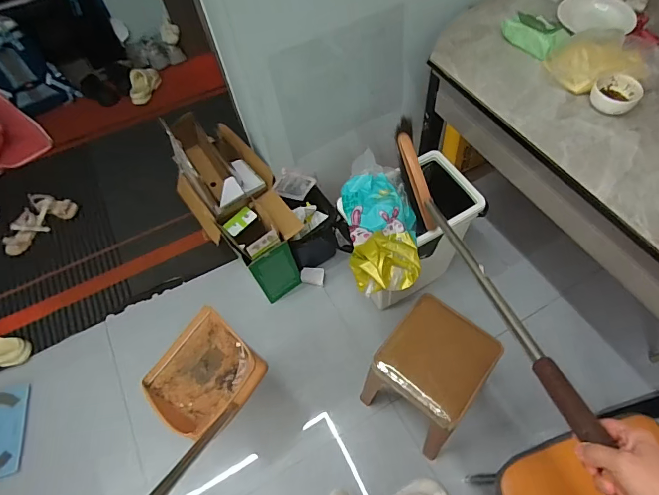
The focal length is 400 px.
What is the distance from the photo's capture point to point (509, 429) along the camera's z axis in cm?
147.0

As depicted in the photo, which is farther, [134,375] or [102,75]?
[102,75]

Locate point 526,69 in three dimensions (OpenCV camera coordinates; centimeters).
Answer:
(52.0, -46.7, 100.9)

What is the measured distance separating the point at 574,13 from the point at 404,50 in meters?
0.481

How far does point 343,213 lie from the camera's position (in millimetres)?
1127

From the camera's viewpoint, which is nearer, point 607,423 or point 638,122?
point 607,423

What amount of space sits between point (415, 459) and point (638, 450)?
3.177 ft

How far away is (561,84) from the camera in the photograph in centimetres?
93.2

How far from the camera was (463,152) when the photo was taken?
5.304ft

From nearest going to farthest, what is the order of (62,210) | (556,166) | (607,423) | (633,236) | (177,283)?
(607,423) < (633,236) < (556,166) < (177,283) < (62,210)

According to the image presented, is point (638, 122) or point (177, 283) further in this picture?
point (177, 283)

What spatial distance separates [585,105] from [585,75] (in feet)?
0.225

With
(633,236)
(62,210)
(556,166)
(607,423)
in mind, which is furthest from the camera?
(62,210)

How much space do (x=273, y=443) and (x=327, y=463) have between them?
7.65 inches

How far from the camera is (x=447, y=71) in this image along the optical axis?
1.030 metres

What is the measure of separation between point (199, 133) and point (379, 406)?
3.525ft

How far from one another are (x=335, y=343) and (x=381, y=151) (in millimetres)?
750

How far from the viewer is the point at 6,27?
1.881 meters

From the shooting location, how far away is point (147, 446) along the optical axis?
4.444 ft

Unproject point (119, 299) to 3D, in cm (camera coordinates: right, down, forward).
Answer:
(-80.0, 20.0, 157.7)

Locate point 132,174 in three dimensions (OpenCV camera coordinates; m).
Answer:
(-0.885, -0.331, 1.856)

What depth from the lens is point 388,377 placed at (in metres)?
0.954

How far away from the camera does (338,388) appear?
4.755 feet
